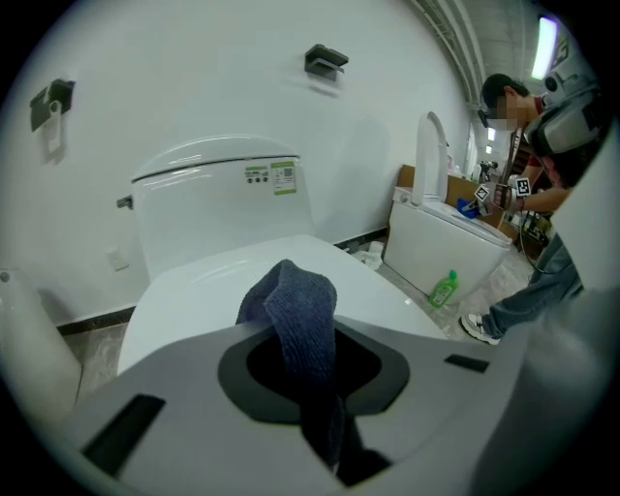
In this image, the depth of point (271, 146) is roughly 27.2 cm.
Between point (346, 237) and point (348, 112), the more distant from the lens is point (346, 237).
Between point (227, 203) and point (326, 263), the one closer to the camera is point (326, 263).
Behind point (250, 139), at a greater camera distance, sits point (289, 156), by 4.2 cm.
